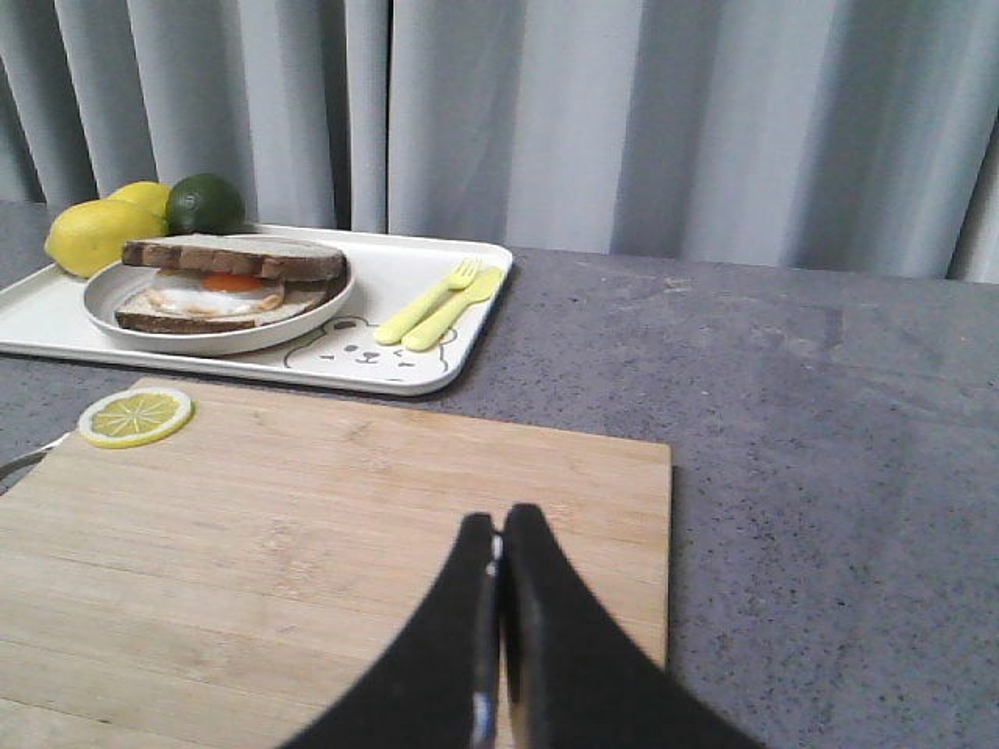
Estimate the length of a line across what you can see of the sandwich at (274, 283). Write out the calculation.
Actual size ≈ 14.5 cm
Endpoints: (147, 283), (345, 283)
Apparent size = 345 - 147 = 198 px
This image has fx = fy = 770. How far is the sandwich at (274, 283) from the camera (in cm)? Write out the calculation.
Distance = focal length · actual size / apparent size = 770 · 14.5 / 198 = 56.4 cm
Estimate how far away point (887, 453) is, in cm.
45.3
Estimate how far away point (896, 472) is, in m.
0.436
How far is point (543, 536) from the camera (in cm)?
10.3
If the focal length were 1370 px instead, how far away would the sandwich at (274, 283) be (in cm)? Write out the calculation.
Distance = focal length · actual size / apparent size = 1370 · 14.5 / 198 = 100.3 cm
